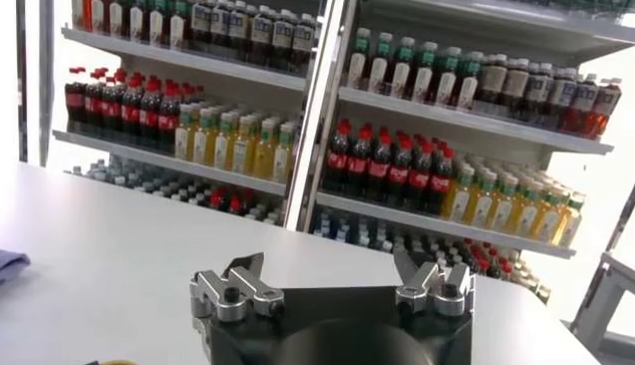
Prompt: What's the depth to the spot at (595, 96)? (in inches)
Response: ~39.3 in

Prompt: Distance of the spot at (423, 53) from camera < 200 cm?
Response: yes

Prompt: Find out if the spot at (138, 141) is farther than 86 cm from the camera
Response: yes

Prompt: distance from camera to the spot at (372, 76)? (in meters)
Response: ~1.083 m

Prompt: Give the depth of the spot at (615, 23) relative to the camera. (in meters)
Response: ~0.987 m

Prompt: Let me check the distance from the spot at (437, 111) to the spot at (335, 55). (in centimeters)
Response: ~38.0 cm

